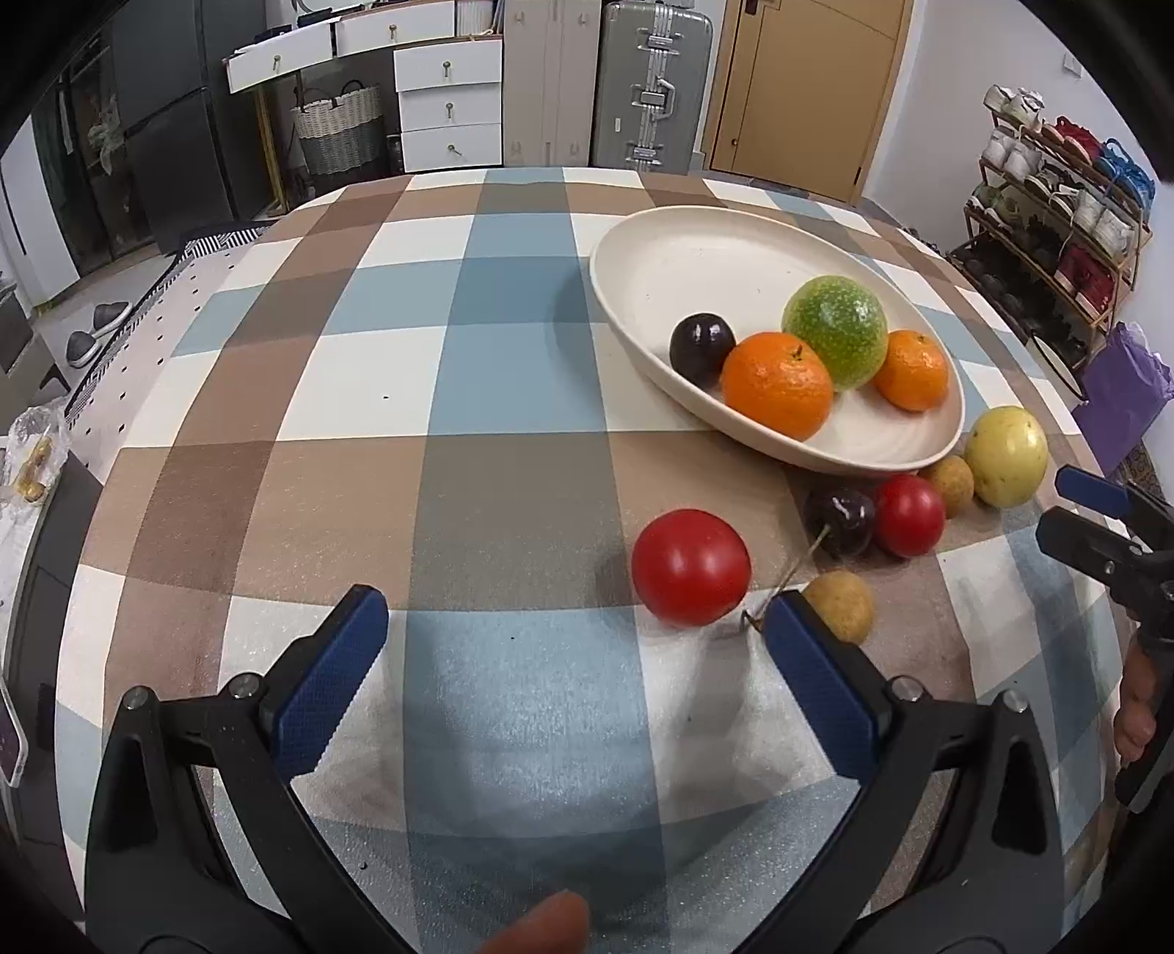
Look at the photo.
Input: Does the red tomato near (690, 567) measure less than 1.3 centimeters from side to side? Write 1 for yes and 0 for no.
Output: 0
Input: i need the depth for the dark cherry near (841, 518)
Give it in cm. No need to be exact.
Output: 13 centimeters
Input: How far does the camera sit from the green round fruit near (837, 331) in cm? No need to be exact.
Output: 15 centimeters
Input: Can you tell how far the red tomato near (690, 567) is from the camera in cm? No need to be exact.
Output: 11 centimeters
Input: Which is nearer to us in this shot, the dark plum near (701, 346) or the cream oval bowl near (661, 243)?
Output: the dark plum
